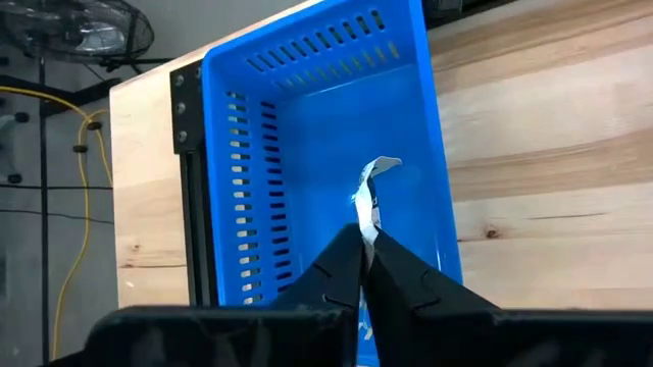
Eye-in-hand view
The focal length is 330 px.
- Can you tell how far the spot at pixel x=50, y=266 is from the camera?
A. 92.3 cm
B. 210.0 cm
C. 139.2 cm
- C
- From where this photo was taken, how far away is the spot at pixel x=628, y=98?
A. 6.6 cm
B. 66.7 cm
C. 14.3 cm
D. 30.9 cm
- C
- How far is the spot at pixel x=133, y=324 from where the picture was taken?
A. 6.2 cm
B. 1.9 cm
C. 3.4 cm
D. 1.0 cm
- C
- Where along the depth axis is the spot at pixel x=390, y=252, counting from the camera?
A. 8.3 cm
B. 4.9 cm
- A
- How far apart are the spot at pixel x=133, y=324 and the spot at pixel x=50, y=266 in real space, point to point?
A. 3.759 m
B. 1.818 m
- B
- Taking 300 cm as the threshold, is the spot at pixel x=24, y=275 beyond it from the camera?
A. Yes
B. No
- B
